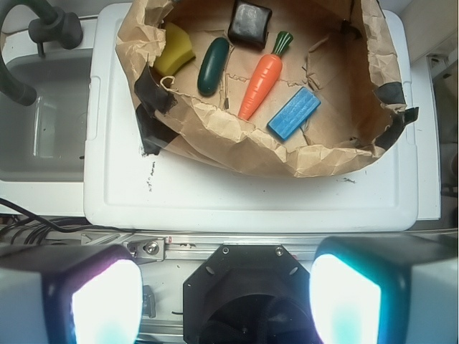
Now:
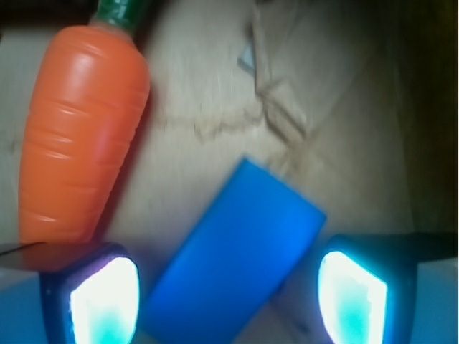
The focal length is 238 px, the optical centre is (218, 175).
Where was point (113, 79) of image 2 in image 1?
[276, 65]
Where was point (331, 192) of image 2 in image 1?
[325, 106]
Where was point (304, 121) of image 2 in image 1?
[319, 85]
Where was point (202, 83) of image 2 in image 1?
[291, 71]
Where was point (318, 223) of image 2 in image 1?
[318, 104]
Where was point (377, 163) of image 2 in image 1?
[340, 100]
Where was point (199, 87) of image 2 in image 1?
[290, 72]
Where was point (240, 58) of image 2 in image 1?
[302, 66]
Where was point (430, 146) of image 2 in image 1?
[359, 97]
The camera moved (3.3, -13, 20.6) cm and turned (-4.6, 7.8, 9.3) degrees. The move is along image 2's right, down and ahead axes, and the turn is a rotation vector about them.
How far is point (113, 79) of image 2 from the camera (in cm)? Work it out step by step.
Same point in image 1: (276, 65)
Lens distortion: small
Without the rotation = (276, 65) rotated by (4.6, -7.8, -9.3) degrees = (224, 38)
Parallax in x = 224 - 113 = 111 px
Pixels from centre = 224 - 218 = 6 px
Depth = (focal length * move right - pixels from centre * move ahead) / parallax = (238 * 3.3 - 6 * 20.6) / 111 = (785.4 - 123.6) / 111 = 661.8 / 111 = 6.0 cm
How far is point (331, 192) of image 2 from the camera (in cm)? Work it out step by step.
Same point in image 1: (325, 106)
Lens distortion: small
Without the rotation = (325, 106) rotated by (4.6, -7.8, -9.3) degrees = (277, 75)
Parallax in y = 75 - 192 = -117 px
Pixels from centre = 75 - 175 = -100 px
Depth = (focal length * move down - pixels from centre * move ahead) / parallax = (238 * (-13) - (-100) * 20.6) / (-117) = (-3094 - (-2060)) / (-117) = -1034 / (-117) = 8.8 cm
